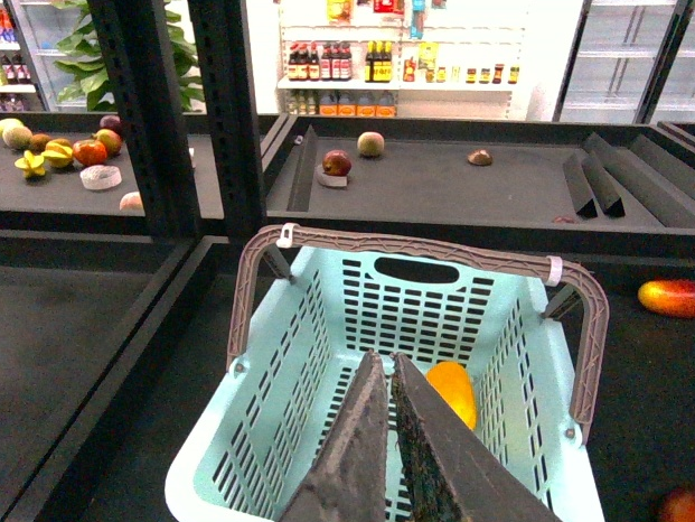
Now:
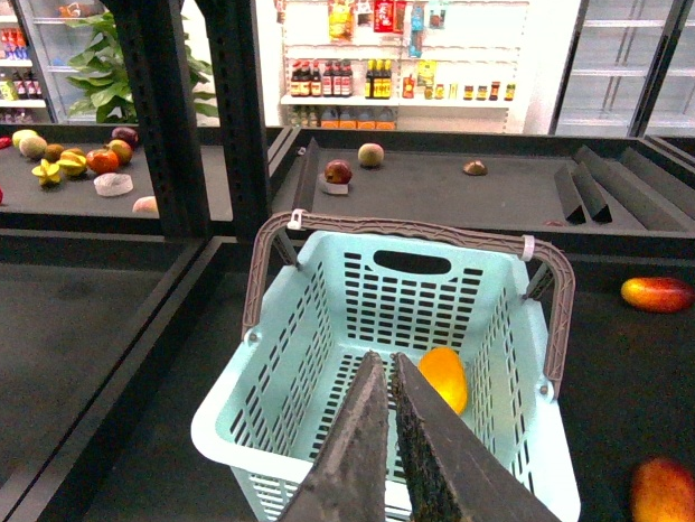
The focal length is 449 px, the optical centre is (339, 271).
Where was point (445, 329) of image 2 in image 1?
[452, 341]
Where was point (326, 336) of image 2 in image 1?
[323, 349]
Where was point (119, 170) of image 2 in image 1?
[107, 162]
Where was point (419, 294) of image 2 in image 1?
[423, 303]
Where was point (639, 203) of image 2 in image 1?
[654, 195]
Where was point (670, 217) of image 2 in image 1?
[688, 212]
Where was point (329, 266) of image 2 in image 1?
[326, 275]
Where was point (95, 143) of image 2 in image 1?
[82, 133]
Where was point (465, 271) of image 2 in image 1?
[474, 281]
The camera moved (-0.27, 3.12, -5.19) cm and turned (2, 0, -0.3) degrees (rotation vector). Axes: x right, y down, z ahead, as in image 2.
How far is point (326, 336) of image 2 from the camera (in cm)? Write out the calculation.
Same point in image 1: (323, 349)
Lens distortion: small
With the camera's turn undone = (323, 349) rotated by (-2, 0, 0.3) degrees = (322, 365)
Shift in y = 365 - 336 = 29 px
Pixels from centre = 365 - 271 = 94 px
Depth = (focal length · move down - pixels from centre · move ahead) / shift = (449 · 3.12 - 94 · (-5.19)) / 29 = (1400.88 - (-487.86)) / 29 = 1888.74 / 29 = 65.1 cm
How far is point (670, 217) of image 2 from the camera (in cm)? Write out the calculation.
Same point in image 1: (688, 212)
Lens distortion: small
With the camera's turn undone = (688, 212) rotated by (-2, 0, 0.3) degrees = (687, 230)
Shift in x = 687 - 670 = 17 px
Pixels from centre = 687 - 339 = 348 px
Depth = (focal length · move right - pixels from centre · move ahead) / shift = (449 · (-0.27) - 348 · (-5.19)) / 17 = (-121.23 - (-1806.12)) / 17 = 1684.89 / 17 = 99.1 cm
